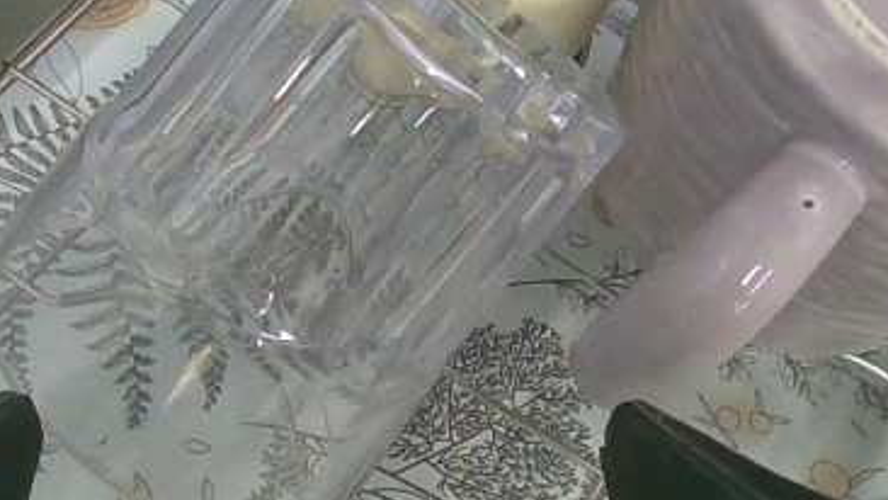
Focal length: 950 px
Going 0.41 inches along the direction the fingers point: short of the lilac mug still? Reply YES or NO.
YES

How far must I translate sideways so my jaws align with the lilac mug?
Right by 3.0 inches

